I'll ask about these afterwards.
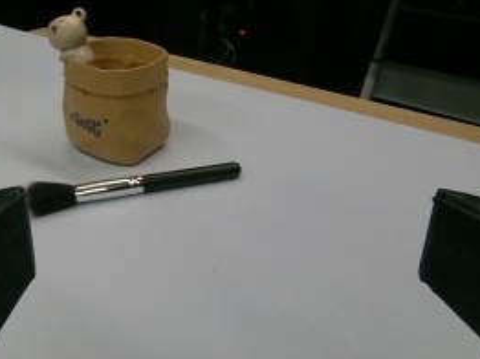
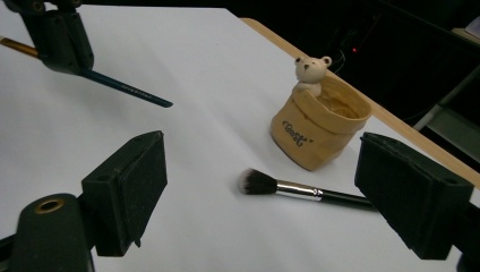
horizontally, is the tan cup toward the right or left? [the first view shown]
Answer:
left
